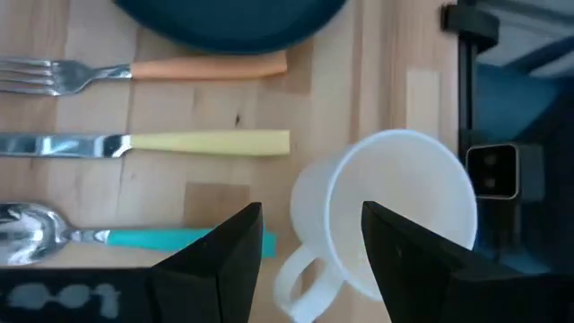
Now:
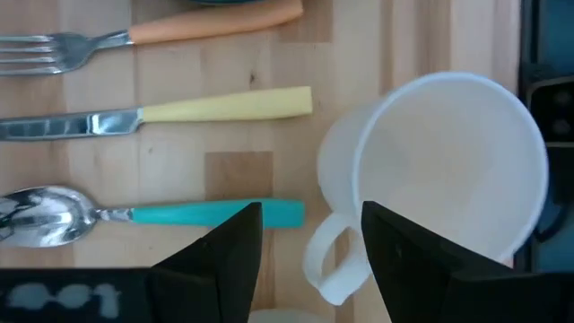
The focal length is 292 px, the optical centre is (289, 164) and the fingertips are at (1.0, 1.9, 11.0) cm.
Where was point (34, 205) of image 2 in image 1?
[15, 219]
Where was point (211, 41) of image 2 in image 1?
[204, 84]
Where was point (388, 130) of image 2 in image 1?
[354, 175]
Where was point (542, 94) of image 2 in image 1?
[475, 157]
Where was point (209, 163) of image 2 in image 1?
[189, 192]
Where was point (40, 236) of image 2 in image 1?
[10, 252]
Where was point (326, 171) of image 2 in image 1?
[299, 206]
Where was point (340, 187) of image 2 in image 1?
[311, 219]
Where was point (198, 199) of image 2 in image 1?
[174, 226]
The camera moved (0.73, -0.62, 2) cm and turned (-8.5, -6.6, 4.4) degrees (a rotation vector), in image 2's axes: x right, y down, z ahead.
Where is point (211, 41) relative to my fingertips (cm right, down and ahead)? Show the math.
Same point in image 1: (204, 84)
Lens distortion: small
Corrected for the turn = (204, 84) rotated by (8.5, 6.6, -4.4) degrees = (228, 44)
Shift in x = 228 - 211 = 17 px
Pixels from centre = 228 - 289 = -61 px
Depth = (focal length · move right - pixels from centre · move ahead) / shift = (292 · 0.73 - (-61) · 2) / 17 = (213.16 - (-122)) / 17 = 335.16 / 17 = 19.7 cm
Right of the camera = (x - centre x) · depth / focal length = (211 - 289) · 19.7 / 292 = -5.3 cm
Down from the camera = (y - centre y) · depth / focal length = (41 - 164) · 19.7 / 292 = -8.3 cm
Offset = (right, down, depth) - fingertips = (-5.3, -8.3, 19.7) - (1.0, 1.9, 11.0) = (-6.3, -10.2, 8.7) cm
Between the fingers? no
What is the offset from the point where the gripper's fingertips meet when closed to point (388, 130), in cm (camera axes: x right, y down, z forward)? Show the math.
Same point in image 1: (354, 175)
Lens distortion: small
Corrected for the turn = (354, 175) rotated by (8.5, 6.6, -4.4) degrees = (390, 125)
Shift in y = 125 - 130 = -5 px, too small to triangulate
Estimated depth ≈ 20.0 cm
Right of the camera = (x - centre x) · depth / focal length = (388 - 289) · 20.0 / 292 = 6.8 cm
Down from the camera = (y - centre y) · depth / focal length = (130 - 164) · 20.0 / 292 = -2.3 cm
Offset = (right, down, depth) - fingertips = (6.8, -2.3, 20.0) - (1.0, 1.9, 11.0) = (5.8, -4.2, 9.0) cm
Between the fingers? no
